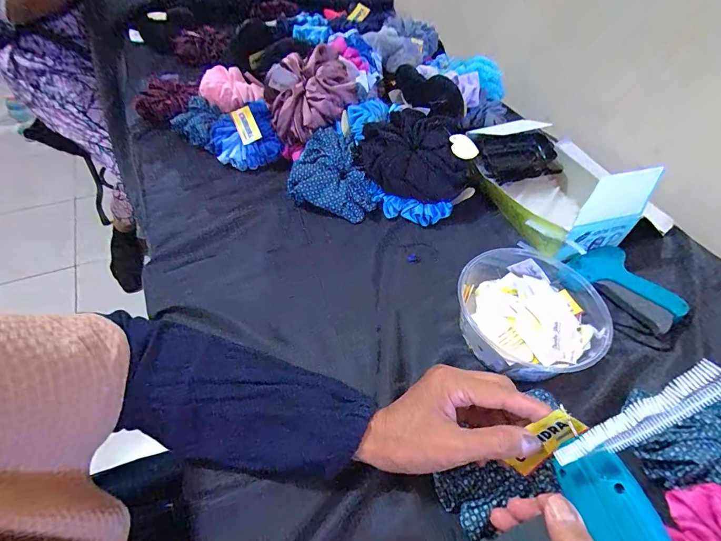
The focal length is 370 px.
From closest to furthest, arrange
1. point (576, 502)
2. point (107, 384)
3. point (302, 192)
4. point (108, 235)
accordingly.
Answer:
point (576, 502), point (107, 384), point (302, 192), point (108, 235)

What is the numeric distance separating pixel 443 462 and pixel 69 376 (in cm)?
26.2

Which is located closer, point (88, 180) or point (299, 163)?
point (299, 163)

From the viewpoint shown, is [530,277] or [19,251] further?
[19,251]

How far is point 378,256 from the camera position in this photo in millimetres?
467

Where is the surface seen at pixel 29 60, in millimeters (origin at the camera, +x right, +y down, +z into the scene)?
(-844, -536, 941)

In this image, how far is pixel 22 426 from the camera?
21.8 centimetres

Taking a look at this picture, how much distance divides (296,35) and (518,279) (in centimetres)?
62.0

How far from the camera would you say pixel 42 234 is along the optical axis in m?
1.496

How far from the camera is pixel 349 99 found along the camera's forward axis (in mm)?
556

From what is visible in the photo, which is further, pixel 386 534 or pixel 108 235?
pixel 108 235

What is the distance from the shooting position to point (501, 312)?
380 millimetres

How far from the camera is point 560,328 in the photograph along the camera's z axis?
14.04 inches

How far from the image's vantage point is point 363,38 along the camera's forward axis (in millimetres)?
717

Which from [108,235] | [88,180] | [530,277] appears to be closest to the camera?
[530,277]

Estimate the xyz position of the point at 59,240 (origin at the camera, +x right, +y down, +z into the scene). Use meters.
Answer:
(-1.211, -0.120, 1.484)

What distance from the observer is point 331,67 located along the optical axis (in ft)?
1.705

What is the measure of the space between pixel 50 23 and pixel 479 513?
4.622 feet

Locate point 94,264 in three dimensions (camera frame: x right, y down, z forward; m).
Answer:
(-0.957, -0.020, 1.330)

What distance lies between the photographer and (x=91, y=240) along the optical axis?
1350 millimetres

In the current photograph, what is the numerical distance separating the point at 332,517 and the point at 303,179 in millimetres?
389

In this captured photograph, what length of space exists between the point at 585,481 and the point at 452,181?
1.250 feet
